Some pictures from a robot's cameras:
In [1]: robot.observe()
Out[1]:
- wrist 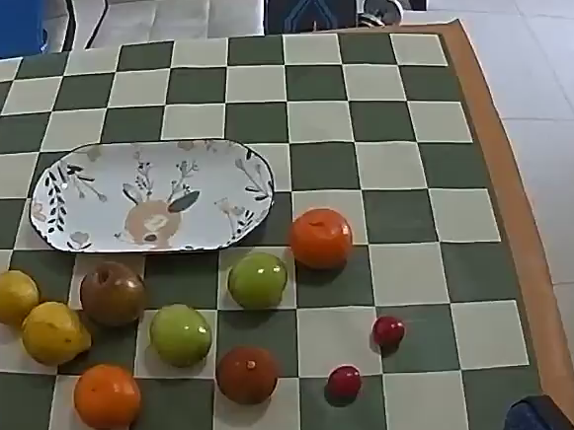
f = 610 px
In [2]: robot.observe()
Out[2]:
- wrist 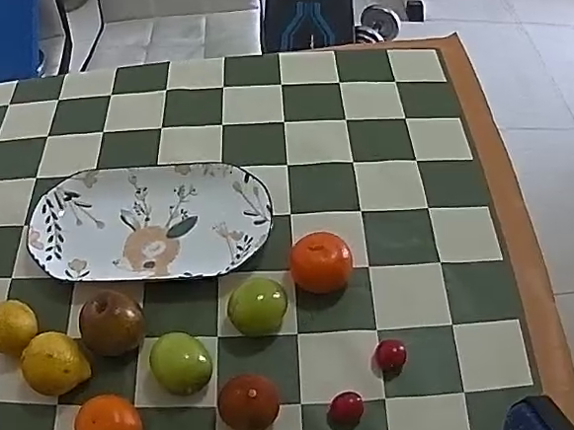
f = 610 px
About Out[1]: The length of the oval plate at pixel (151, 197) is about 10.9 inches.
